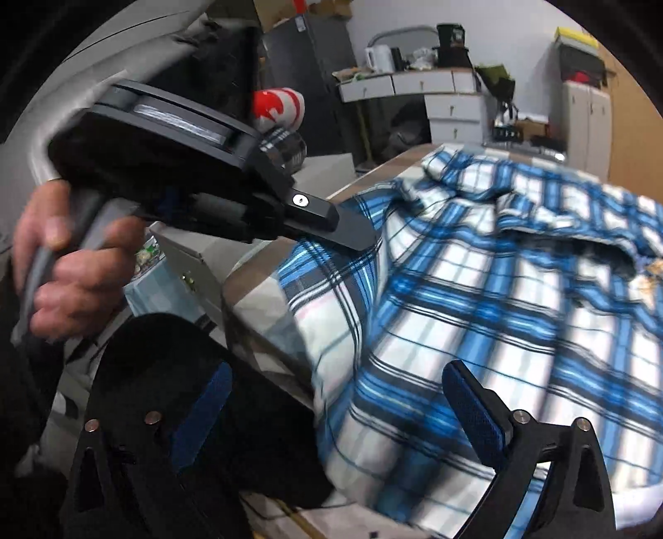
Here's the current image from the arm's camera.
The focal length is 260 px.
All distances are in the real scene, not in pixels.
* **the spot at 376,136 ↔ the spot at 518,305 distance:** 73.4 inches
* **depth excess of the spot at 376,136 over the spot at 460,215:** 54.3 inches
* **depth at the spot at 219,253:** 13.1 inches
